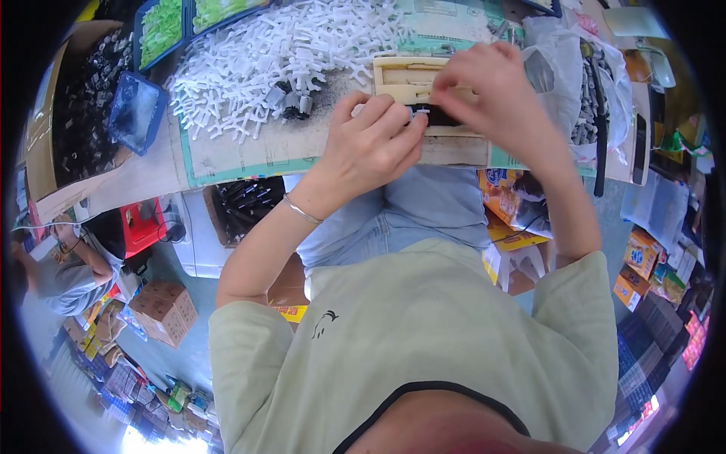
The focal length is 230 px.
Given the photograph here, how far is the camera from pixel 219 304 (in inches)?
10.23

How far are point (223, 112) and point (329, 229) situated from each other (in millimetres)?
234

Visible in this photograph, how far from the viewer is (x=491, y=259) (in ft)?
2.25

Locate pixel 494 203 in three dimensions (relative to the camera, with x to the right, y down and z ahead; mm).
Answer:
(449, -85, 736)

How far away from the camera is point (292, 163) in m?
0.26

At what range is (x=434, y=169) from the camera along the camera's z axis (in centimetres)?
29.3

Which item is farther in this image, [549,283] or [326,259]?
[326,259]

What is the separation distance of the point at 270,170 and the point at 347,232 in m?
0.16

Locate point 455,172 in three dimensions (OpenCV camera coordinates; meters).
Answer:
(0.122, -0.077, 0.301)

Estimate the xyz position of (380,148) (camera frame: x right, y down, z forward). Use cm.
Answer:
(1.1, -6.6, 18.6)

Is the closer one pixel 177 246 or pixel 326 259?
pixel 326 259

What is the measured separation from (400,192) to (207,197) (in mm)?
583

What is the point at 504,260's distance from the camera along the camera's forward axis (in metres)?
0.69

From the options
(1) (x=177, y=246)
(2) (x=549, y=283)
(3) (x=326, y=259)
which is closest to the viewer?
(2) (x=549, y=283)

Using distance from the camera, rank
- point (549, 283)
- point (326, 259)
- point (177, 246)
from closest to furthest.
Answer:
point (549, 283) < point (326, 259) < point (177, 246)

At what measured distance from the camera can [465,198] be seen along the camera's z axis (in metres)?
0.33

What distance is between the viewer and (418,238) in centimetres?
34.8

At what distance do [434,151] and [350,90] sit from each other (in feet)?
0.40

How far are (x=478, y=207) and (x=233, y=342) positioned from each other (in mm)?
403

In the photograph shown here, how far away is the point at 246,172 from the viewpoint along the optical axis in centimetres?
26.7

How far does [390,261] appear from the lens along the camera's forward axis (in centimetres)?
27.6

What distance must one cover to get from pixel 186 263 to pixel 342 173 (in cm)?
100.5
